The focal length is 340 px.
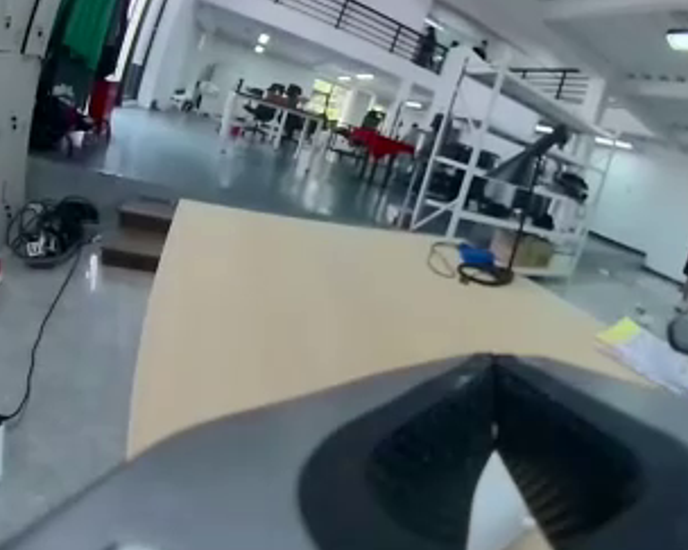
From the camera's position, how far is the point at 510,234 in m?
2.861

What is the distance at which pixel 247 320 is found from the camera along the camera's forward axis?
21.06 inches

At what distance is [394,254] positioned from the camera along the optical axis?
944mm

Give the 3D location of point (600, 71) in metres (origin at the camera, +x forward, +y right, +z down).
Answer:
(2.592, 2.733, -2.257)

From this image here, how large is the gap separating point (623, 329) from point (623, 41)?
11.273 feet

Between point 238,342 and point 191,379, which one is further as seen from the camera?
point 238,342

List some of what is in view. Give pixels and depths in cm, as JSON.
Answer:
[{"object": "table", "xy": [281, 279], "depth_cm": 67.7}]

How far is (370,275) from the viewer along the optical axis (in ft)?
2.578

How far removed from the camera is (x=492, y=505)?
294 mm

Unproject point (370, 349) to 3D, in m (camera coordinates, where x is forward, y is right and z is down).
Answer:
(0.528, 0.035, 0.111)

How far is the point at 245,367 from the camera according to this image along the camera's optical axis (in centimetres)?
44.4

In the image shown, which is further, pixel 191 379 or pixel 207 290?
pixel 207 290

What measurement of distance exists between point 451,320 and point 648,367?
419 mm

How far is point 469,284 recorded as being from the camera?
853 mm

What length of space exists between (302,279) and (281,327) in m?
0.171

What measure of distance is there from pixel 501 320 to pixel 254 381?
1.646 ft

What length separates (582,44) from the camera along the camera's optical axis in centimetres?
243.0
